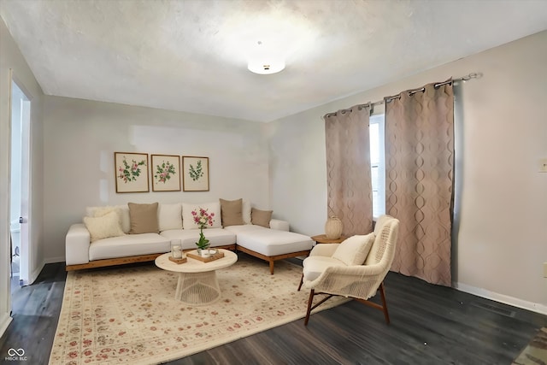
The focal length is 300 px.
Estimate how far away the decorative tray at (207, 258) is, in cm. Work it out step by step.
Edges: (186, 255), (224, 256)
Physical size ≈ 39.5 cm
Size in pixels = √((224 − 186)² + (256 − 255)²) = 38 px
Distance from the camera = focal length × physical size ÷ size in pixels = 300 × 39.5 ÷ 38 = 311.8 cm
